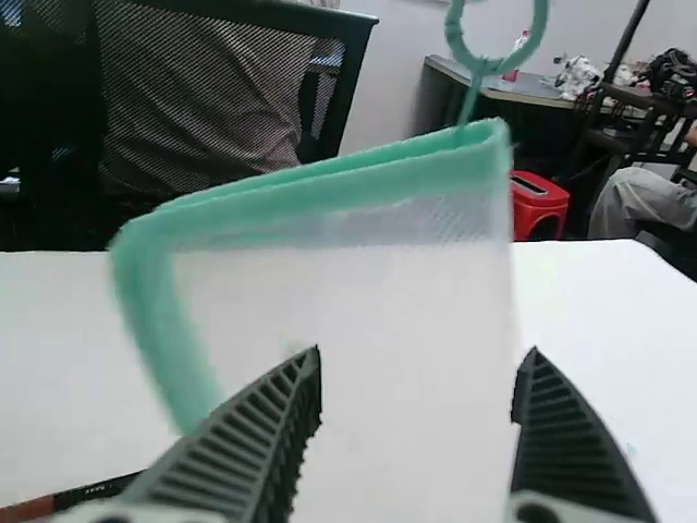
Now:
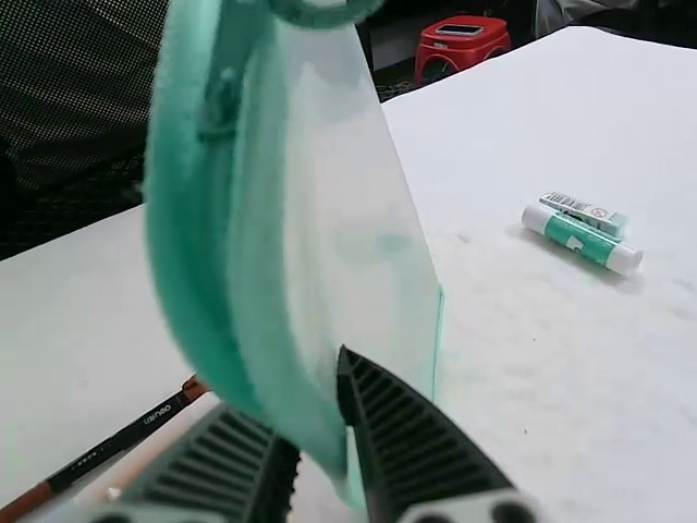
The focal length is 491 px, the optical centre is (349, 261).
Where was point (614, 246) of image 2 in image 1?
hidden
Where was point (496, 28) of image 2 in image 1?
[559, 197]
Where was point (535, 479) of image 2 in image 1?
out of view
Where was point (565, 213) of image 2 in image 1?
hidden
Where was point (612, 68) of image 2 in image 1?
[656, 294]
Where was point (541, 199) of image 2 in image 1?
hidden
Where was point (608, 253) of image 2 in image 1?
hidden
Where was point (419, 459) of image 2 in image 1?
on the gripper
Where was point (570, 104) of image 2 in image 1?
[608, 311]
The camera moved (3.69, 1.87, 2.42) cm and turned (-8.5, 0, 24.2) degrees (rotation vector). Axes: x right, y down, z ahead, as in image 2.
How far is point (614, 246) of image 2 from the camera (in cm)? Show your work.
Match in image 1: hidden, so can't triangulate
Estimated depth ≈ 30.3 cm
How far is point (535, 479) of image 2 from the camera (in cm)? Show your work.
Match in image 1: out of view, so can't triangulate
Estimated depth ≈ 22.5 cm
